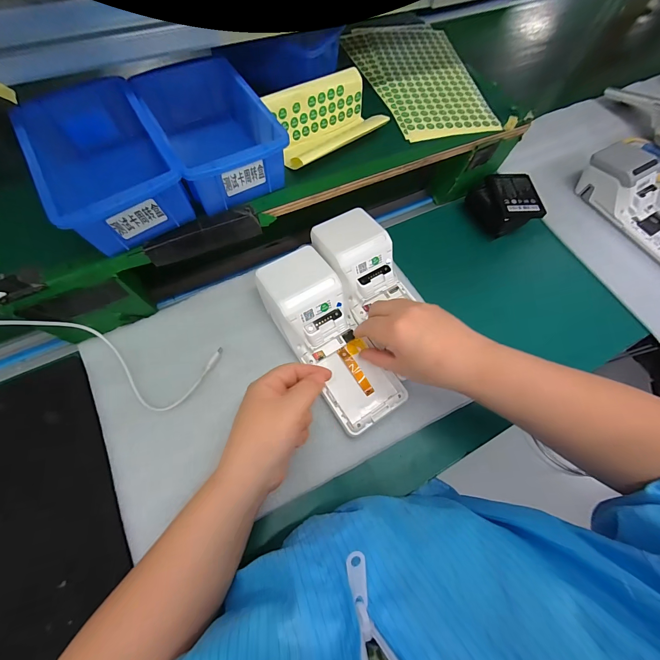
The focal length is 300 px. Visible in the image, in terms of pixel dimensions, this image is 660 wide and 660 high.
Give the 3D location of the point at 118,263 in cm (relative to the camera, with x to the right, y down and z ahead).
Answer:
(-18.8, -5.9, 27.0)

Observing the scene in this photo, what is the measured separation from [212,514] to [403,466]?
192mm

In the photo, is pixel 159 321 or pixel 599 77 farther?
pixel 599 77

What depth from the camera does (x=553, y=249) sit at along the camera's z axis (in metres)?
0.45

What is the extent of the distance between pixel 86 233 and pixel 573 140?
717 mm

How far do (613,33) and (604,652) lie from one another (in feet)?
5.21

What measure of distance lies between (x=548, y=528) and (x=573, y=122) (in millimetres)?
676

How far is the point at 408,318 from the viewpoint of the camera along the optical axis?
26.2 cm

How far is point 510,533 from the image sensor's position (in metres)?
0.20

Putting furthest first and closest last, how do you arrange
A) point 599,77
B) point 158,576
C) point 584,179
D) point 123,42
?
point 599,77 → point 584,179 → point 123,42 → point 158,576

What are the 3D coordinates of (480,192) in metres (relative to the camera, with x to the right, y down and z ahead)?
(0.211, -0.194, 0.426)

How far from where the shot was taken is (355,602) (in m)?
0.15

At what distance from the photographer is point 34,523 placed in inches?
10.85

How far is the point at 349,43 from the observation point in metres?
0.42

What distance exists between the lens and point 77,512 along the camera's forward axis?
0.906ft

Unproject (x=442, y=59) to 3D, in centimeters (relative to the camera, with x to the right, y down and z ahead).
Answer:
(15.6, -37.6, 42.1)

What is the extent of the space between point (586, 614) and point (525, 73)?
1619 millimetres

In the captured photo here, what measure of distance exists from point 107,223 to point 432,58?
0.47 m

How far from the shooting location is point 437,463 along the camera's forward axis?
0.32 metres

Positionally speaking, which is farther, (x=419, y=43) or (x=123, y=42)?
(x=419, y=43)

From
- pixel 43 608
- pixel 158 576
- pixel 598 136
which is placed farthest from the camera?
pixel 598 136

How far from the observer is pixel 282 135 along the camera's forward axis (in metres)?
0.26

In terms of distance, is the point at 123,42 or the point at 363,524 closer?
the point at 363,524
